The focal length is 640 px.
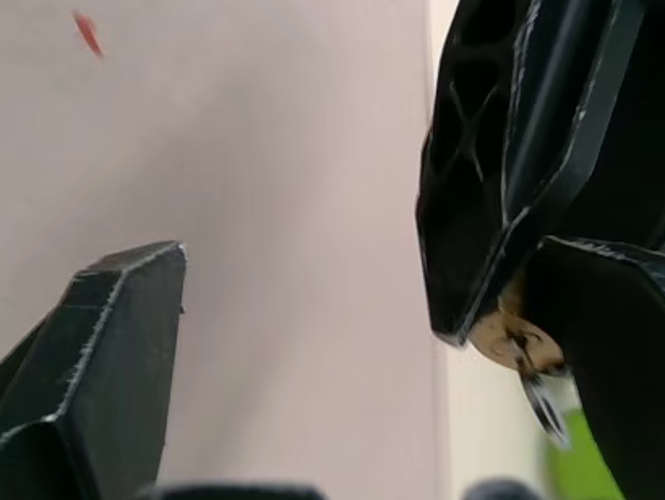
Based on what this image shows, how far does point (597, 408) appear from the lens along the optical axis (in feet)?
0.267

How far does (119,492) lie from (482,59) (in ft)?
0.237

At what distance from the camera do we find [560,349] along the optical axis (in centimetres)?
10.0

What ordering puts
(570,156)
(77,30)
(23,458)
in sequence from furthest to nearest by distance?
(77,30) > (570,156) > (23,458)

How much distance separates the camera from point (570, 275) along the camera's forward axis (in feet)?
0.290

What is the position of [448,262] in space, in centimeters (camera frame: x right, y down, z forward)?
(1.7, 0.2, 9.6)

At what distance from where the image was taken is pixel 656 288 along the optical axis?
7.2 centimetres

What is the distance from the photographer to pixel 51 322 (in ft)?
0.223

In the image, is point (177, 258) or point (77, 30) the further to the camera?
point (77, 30)

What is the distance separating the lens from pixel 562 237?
99 millimetres

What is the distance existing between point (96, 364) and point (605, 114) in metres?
0.072

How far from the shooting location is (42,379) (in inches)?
2.42

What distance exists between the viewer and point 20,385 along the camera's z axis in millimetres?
61

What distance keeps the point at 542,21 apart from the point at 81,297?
0.068 meters

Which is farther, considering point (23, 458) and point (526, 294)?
point (526, 294)

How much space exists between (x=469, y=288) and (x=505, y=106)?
0.086ft

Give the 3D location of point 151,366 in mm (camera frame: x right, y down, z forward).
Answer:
(-23, 15, 81)
